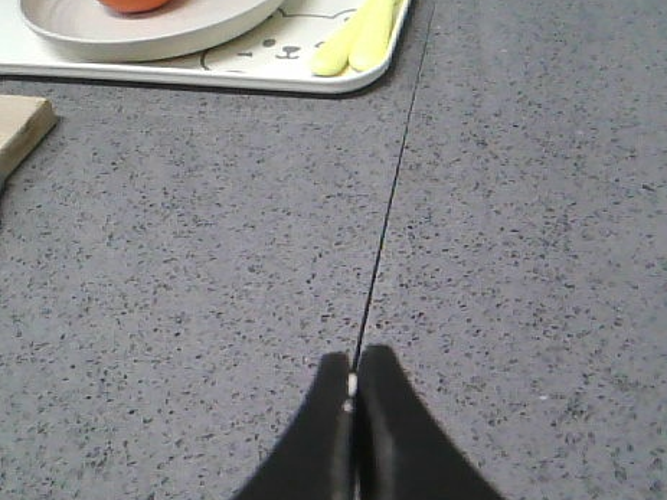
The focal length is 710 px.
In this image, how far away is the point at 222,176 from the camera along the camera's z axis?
1.257 feet

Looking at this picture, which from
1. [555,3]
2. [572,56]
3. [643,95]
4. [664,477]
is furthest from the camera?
[555,3]

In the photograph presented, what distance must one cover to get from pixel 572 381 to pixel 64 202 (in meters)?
0.27

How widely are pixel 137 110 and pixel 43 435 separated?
22.0cm

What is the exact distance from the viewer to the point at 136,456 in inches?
10.71

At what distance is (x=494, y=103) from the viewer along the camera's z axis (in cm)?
40.8

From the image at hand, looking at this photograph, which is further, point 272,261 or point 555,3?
point 555,3

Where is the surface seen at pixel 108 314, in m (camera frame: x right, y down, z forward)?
(-0.100, 0.029, 0.322)

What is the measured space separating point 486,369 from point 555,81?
0.21 metres

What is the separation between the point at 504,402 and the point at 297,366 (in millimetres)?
83

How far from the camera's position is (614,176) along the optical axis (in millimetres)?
355

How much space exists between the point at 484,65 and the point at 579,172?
114 mm

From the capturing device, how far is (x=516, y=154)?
0.37m

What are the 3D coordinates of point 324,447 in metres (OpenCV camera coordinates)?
(-0.001, 0.023, 0.084)

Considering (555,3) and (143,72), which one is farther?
(555,3)

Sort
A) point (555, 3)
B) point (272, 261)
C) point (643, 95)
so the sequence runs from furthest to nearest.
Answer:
point (555, 3)
point (643, 95)
point (272, 261)

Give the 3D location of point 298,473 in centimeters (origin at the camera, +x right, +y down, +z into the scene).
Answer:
(-0.4, 2.4, 7.9)

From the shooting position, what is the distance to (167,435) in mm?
276

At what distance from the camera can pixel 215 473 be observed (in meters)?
0.26

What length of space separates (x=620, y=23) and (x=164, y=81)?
0.30 meters

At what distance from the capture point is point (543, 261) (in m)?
0.32

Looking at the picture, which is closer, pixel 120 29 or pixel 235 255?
pixel 235 255

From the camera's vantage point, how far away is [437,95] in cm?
41.9
